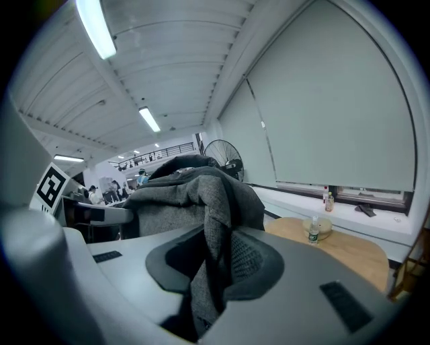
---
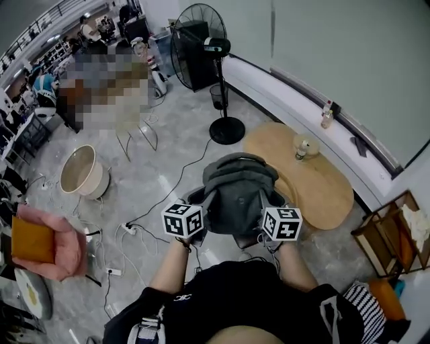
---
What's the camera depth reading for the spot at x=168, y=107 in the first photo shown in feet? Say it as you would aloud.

Nine feet

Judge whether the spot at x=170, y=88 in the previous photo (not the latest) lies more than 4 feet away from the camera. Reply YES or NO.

YES

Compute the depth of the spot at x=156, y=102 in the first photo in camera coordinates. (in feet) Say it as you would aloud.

Eight feet

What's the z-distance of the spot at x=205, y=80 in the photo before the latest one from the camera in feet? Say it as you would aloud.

Seven feet

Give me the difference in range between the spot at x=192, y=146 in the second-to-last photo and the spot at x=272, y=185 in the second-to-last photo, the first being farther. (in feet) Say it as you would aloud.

Ten feet

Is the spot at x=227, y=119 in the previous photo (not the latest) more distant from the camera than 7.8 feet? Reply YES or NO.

YES

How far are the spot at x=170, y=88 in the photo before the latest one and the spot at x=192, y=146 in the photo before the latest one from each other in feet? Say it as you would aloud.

Ten feet

